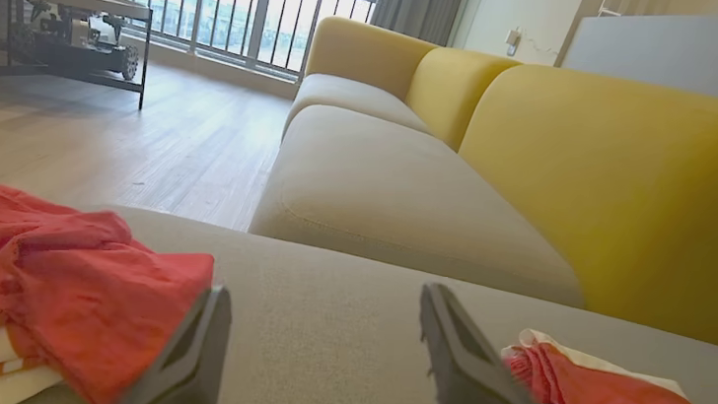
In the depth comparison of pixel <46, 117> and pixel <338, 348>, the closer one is pixel <338, 348>.
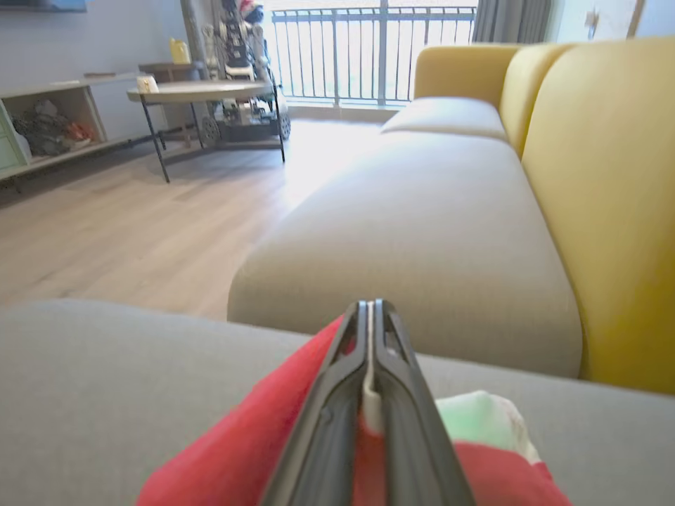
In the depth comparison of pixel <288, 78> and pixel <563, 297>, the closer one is pixel <563, 297>.
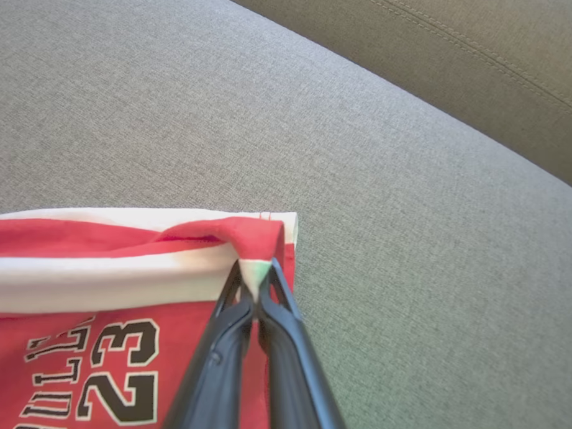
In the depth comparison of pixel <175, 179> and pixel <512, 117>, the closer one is pixel <175, 179>.
